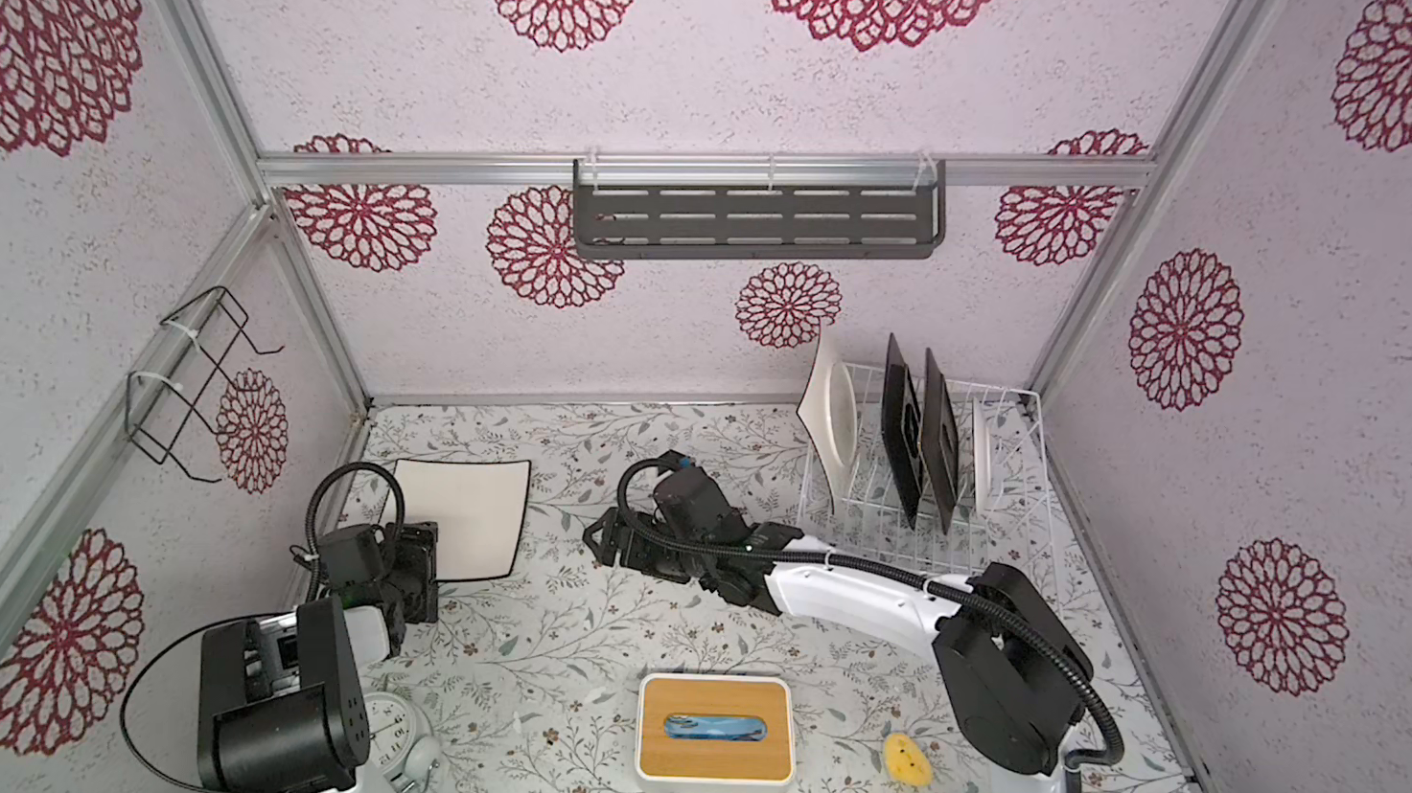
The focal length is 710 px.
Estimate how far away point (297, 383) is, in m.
1.075
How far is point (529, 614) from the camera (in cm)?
98.3
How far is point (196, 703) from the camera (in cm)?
48.3
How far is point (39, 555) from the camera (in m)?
0.599
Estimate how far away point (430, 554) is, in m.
0.887
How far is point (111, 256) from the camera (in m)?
0.715
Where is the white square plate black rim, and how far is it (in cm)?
(827, 407), 97.3 cm
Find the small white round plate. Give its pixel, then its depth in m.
(983, 441), 0.998 m
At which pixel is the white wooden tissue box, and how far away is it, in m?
(717, 730), 0.858 m
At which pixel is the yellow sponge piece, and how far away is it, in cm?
(901, 753), 83.9 cm
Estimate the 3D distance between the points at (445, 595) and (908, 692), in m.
0.635
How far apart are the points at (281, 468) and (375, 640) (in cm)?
47.0
